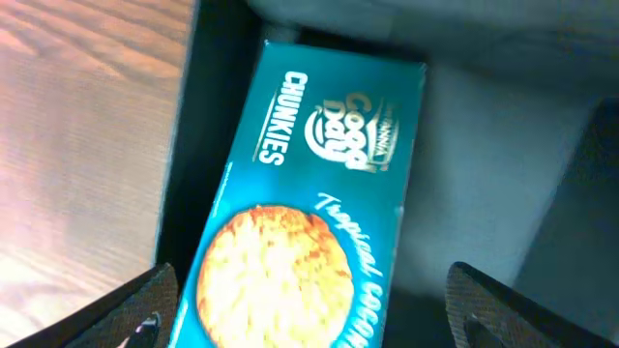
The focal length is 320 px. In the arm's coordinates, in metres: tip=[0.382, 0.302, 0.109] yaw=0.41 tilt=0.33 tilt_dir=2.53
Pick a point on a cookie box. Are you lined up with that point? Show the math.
Cookie box: pixel (309, 213)
Where the gripper would land: (320, 249)
Error right in the image ~ -0.006 m
Error up in the image ~ 0.012 m
Image right, in the arm's axes = (cos(yaw), sin(yaw)) = (cos(0.41), sin(0.41)) = (0.917, 0.399)
Image up, in the arm's axes = (-sin(yaw), cos(yaw)) = (-0.399, 0.917)
Move = error right * image right + error up * image up = -0.006 * (0.917, 0.399) + 0.012 * (-0.399, 0.917) = (-0.010, 0.009) m
New position = tip + move = (0.382, 0.302) + (-0.010, 0.009) = (0.372, 0.311) m
Length of the move = sqrt((-0.010)**2 + 0.009**2) = 0.013 m
Lined up (within 0.02 m)? 0.013 < 0.02, so yes
